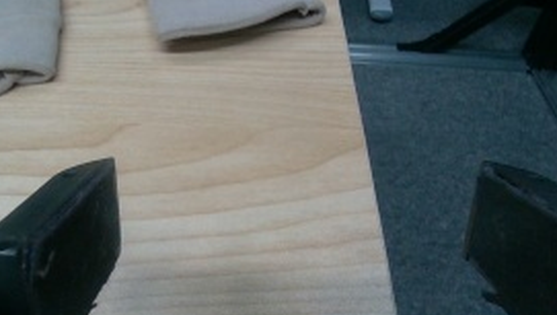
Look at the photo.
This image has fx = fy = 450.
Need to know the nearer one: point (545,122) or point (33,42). Point (33,42)
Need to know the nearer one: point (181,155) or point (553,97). Point (181,155)
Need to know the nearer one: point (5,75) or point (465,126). Point (5,75)
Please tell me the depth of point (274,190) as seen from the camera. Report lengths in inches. Approximately 6.0 in
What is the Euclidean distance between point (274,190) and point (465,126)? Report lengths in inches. Approximately 43.6 in
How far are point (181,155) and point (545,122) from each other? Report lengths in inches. Approximately 49.0 in
